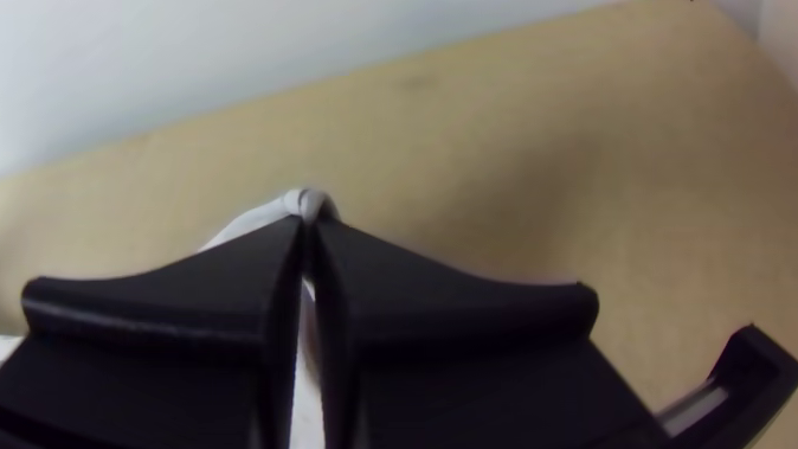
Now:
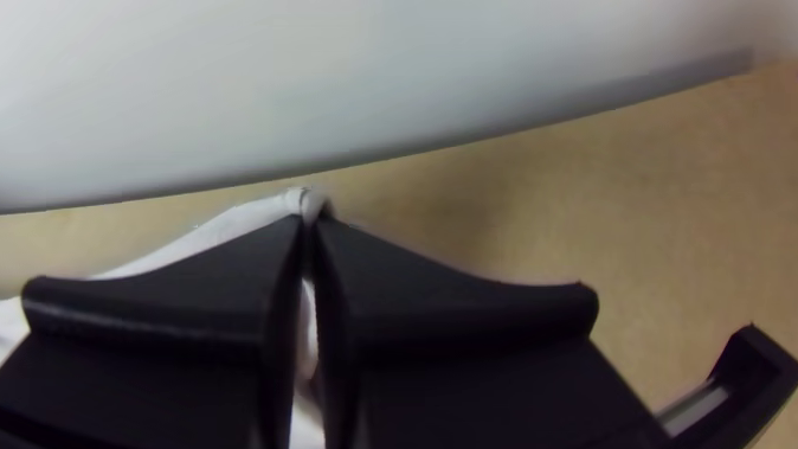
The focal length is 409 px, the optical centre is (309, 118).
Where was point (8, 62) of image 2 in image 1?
[117, 18]
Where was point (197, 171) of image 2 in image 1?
[252, 97]
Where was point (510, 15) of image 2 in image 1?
out of view
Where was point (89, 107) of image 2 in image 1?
[178, 50]
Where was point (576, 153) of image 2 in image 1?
[498, 49]
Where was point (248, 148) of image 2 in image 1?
[290, 75]
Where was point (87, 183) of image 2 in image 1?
[162, 117]
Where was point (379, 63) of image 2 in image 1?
[373, 9]
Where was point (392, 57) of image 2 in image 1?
[381, 5]
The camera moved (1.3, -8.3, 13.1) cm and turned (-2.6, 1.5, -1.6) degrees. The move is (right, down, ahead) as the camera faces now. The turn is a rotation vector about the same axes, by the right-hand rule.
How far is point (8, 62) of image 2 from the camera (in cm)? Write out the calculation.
In image 1: (117, 18)
Lens distortion: too large to triangulate
Estimated depth ≈ 23.0 cm
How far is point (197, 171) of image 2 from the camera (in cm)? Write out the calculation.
In image 1: (252, 97)
Lens distortion: small
Without the rotation = (252, 97) rotated by (2.6, -1.5, 1.6) degrees = (242, 76)
Parallax in y = 76 - 171 = -95 px
Pixels from centre = 76 - 118 = -42 px
Depth = (focal length · move down - pixels from centre · move ahead) / parallax = (409 · (-8.3) - (-42) · 13.1) / (-95) = (-3394.7 - (-550.2)) / (-95) = -2844.5 / (-95) = 29.9 cm
